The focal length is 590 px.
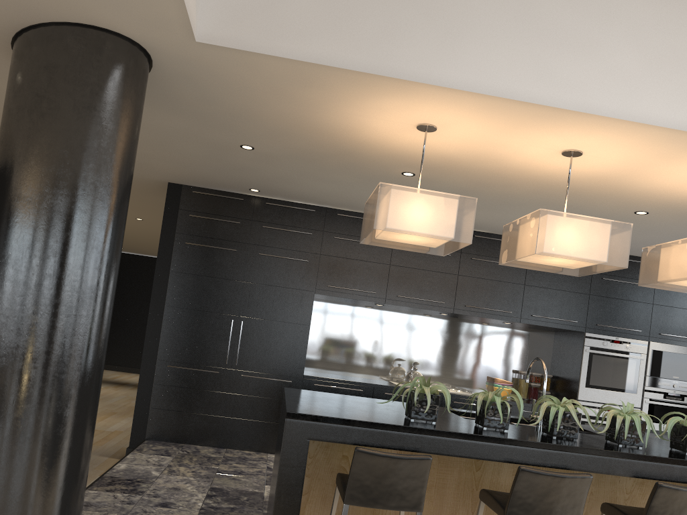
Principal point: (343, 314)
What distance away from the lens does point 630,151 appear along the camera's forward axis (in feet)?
11.2

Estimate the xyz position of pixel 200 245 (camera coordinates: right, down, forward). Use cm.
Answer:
(-139, -67, 579)

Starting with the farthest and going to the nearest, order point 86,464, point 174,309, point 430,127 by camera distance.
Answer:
point 174,309
point 430,127
point 86,464

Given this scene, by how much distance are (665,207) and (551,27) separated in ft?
6.85

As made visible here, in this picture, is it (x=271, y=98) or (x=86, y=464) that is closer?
(x=86, y=464)

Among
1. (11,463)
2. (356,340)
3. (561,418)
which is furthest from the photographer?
(356,340)

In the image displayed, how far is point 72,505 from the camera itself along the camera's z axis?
2845 millimetres

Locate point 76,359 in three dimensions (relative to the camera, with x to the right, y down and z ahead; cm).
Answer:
(-125, 21, 279)

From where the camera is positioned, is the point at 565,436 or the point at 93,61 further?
the point at 565,436

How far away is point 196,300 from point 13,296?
305 cm

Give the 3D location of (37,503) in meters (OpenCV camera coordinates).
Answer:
(-1.40, 0.87, 2.71)

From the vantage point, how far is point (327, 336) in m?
6.61

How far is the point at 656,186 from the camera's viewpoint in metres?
3.98

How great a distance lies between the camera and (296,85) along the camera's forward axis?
3.13 metres

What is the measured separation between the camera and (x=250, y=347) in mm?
5829

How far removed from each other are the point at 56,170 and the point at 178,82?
3.06 feet

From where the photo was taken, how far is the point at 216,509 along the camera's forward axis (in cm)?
387

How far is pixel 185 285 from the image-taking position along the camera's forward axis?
5.78m

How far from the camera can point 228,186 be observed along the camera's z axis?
567 cm

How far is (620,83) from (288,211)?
3.50 m

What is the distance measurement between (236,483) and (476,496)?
1.98m

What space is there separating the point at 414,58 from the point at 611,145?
130cm

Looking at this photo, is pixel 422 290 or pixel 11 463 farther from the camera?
pixel 422 290
